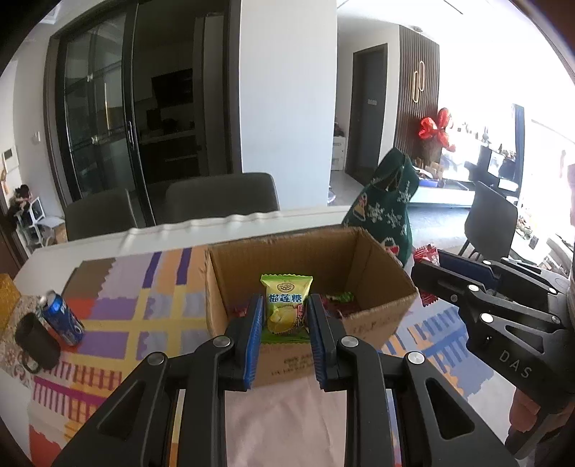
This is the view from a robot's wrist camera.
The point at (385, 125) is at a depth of 2.21 meters.
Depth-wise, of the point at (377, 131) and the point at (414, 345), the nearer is the point at (414, 345).
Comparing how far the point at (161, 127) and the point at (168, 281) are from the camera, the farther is the point at (161, 127).
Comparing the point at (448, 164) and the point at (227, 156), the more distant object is the point at (448, 164).
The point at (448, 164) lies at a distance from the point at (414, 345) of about 3.16 meters.
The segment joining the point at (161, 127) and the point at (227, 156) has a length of 2.41 meters.
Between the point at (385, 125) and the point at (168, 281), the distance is 2.77 meters.
